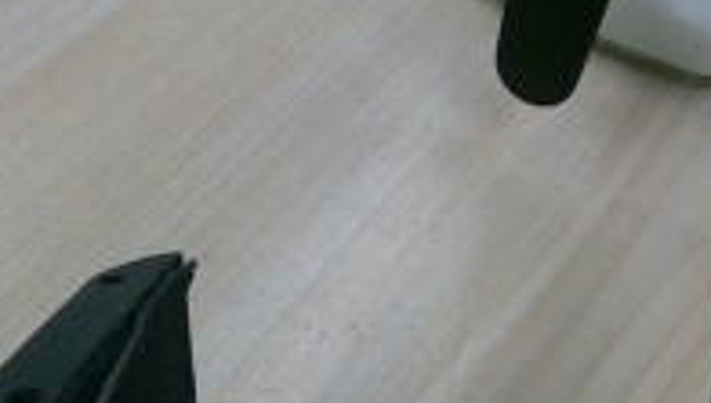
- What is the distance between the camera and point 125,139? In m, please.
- ~0.164 meters
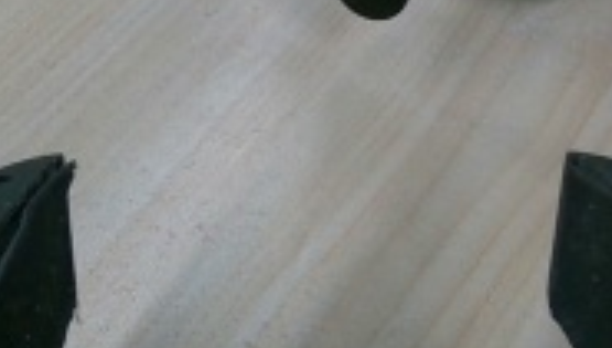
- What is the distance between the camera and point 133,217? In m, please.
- ~0.136 meters
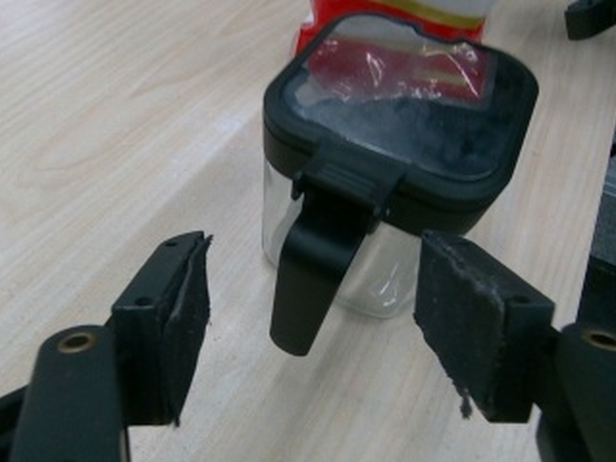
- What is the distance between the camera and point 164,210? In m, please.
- ~0.202 meters
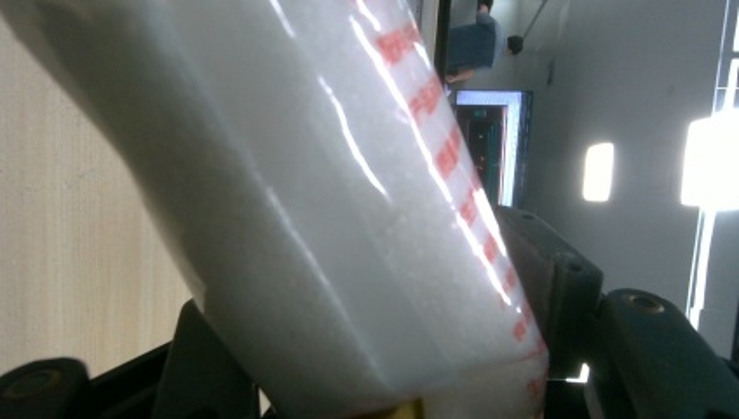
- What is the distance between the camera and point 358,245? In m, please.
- ~0.054 meters
